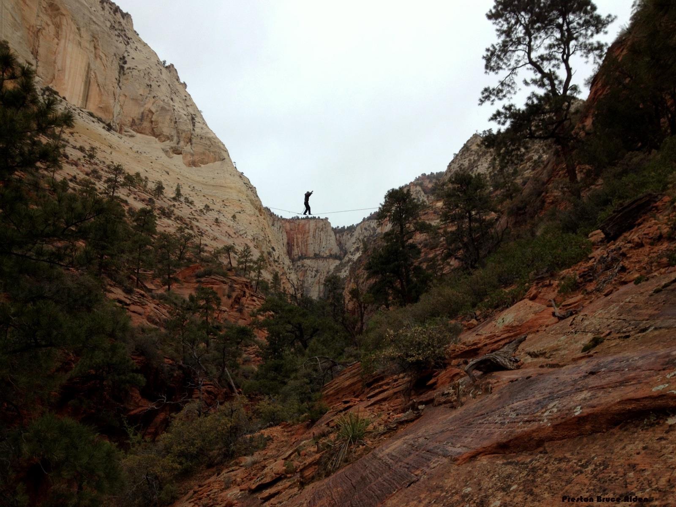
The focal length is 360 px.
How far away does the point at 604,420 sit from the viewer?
104 inches

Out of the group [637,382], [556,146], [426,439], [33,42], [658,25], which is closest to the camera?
[637,382]

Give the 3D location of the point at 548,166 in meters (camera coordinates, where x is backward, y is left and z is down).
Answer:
(-20.72, -12.04, -4.99)

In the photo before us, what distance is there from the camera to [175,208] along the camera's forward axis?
48.6 m

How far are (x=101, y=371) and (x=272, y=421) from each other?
7038mm

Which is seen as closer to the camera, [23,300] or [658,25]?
[23,300]

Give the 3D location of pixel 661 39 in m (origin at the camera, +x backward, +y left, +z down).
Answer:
(-10.70, -9.55, -6.31)

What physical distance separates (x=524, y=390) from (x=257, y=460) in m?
7.18

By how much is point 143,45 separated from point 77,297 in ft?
279

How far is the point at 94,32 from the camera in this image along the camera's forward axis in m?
58.6

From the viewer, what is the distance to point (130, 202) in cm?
3903

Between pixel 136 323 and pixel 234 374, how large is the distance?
19.7ft

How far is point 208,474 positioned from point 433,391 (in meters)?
6.78

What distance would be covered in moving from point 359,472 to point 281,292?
38.4 meters

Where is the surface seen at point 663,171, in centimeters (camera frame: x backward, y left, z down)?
(-963, -864, -218)

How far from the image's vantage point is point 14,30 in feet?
150

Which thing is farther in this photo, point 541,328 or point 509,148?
point 509,148

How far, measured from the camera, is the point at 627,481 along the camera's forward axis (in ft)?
6.77

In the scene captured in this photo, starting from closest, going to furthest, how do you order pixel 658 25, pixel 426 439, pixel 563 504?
pixel 563 504
pixel 426 439
pixel 658 25

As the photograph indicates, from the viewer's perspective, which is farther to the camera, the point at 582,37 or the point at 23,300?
the point at 582,37

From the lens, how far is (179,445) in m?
9.79

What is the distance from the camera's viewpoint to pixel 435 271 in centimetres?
2419

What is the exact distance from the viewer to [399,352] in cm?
764
